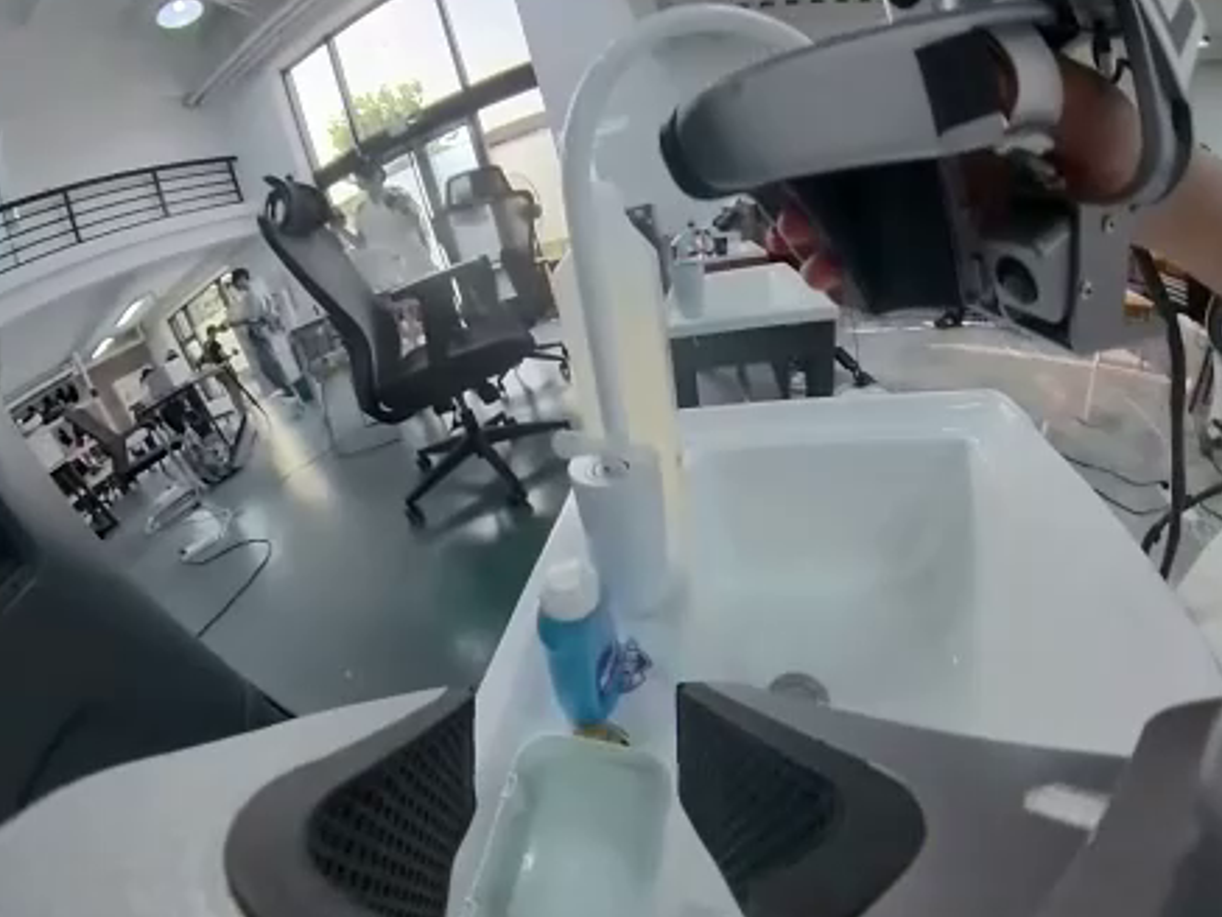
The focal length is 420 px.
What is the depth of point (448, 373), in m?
1.180
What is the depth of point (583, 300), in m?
0.212
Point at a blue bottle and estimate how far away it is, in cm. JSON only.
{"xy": [577, 630], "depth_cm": 18.2}
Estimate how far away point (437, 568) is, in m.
1.188
